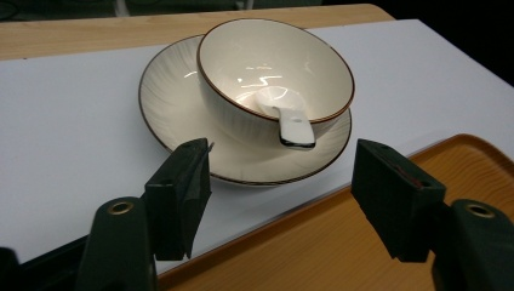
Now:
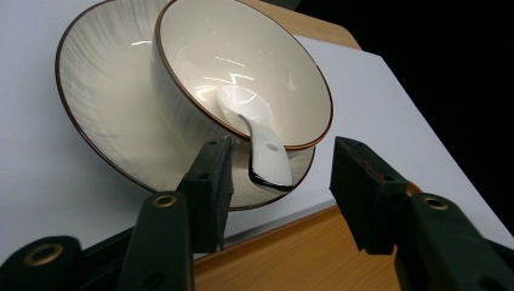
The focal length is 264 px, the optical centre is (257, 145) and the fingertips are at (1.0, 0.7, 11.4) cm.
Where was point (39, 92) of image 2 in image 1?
[132, 128]
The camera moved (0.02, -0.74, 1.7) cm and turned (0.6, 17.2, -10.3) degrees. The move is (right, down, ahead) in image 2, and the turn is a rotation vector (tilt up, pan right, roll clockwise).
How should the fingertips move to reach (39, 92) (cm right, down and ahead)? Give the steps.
Match in image 1: (132, 128)
Lens distortion: too large to triangulate
Depth ≈ 18.0 cm
Right of the camera ≈ -15.0 cm
Down from the camera ≈ -3.7 cm
Offset = (right, down, depth) − fingertips = (-15.0, -3.7, 18.0) − (1.0, 0.7, 11.4) = (-16.0, -4.4, 6.6) cm
If I closed now, would that point be between the fingertips? no
